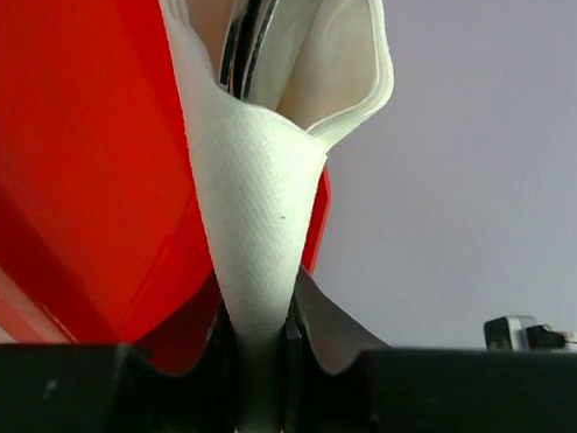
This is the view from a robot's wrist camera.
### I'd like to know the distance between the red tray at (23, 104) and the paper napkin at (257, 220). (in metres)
Roughly 0.168 m.

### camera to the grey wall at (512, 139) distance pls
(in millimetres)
That's 535 mm.

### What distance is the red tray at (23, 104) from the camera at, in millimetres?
The depth is 196 mm.

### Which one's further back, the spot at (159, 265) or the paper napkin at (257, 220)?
The spot at (159, 265), I'd say.

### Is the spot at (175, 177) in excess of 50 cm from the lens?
No.

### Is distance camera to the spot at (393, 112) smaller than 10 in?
No.

